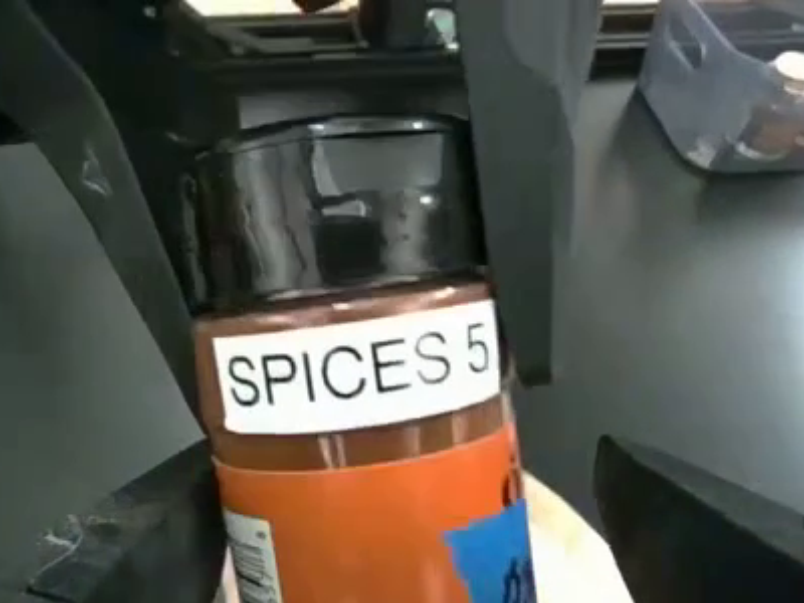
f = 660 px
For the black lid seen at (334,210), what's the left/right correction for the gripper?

The left/right gap between the gripper fingers and the black lid seen at (334,210) measures 14 mm left.

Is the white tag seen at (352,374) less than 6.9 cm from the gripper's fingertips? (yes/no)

Yes

